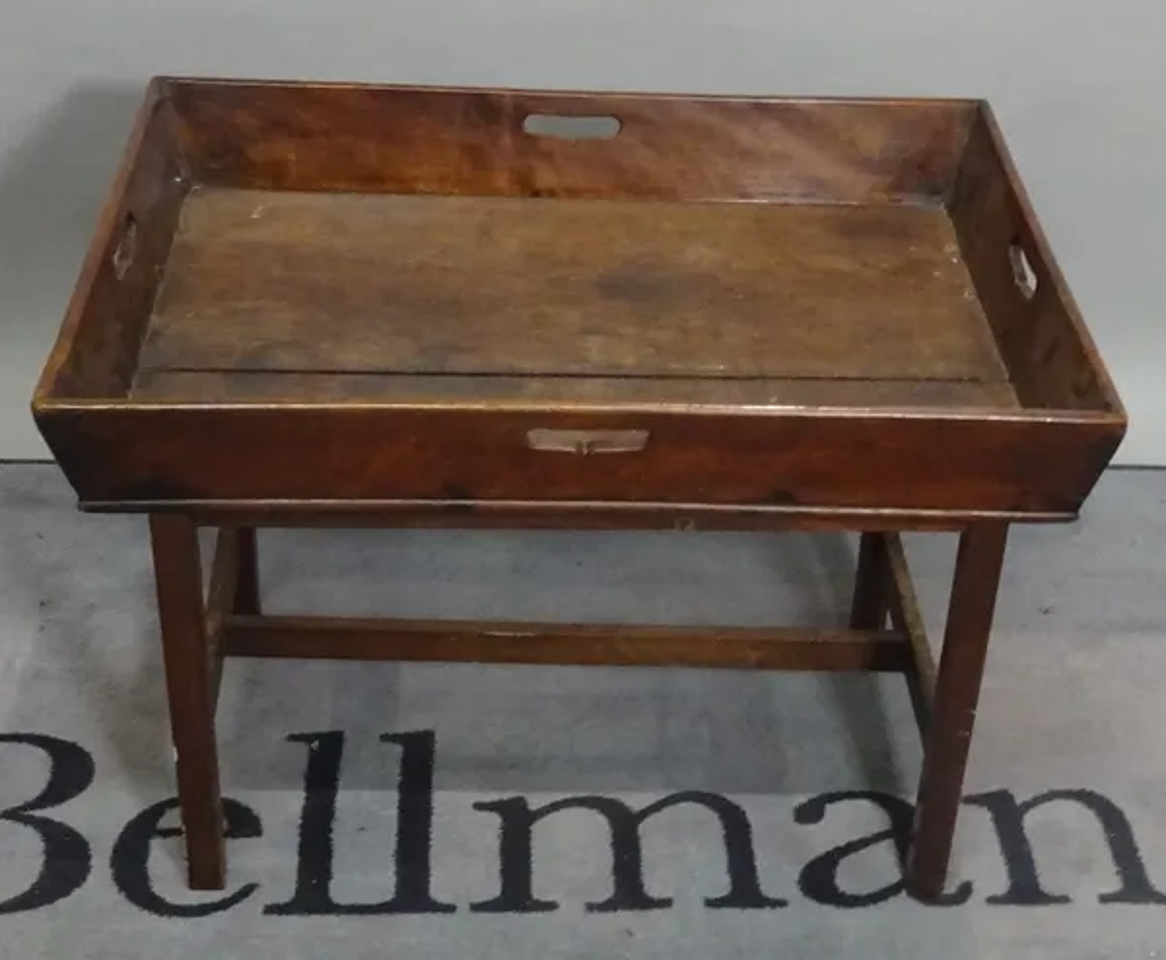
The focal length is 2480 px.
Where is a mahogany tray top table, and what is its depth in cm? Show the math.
Position in the image: (570, 366)
Opposite edges: (57, 350), (1114, 397)
Apparent size = √((1114 - 57)² + (397 - 350)²) = 1058 px
Actual size ≈ 92.2 cm
Depth = focal length × actual size / apparent size = 2480 × 92.2 / 1058 = 216.1 cm
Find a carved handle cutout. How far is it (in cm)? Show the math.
Position in the image: (587, 440)
Opposite edges: (527, 440), (646, 440)
Apparent size = 646 - 527 = 119 px
Actual size ≈ 9.3 cm
Depth = focal length × actual size / apparent size = 2480 × 9.3 / 119 = 193.8 cm
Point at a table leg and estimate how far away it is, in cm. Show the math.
Position in the image: (189, 692)
Opposite edges: (170, 514), (208, 887)
Apparent size = √((208 - 170)² + (887 - 514)²) = 375 px
Actual size ≈ 32.2 cm
Depth = focal length × actual size / apparent size = 2480 × 32.2 / 375 = 212.9 cm
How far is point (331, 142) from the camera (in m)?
2.336
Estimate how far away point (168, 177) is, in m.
2.287
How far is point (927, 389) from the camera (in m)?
2.084
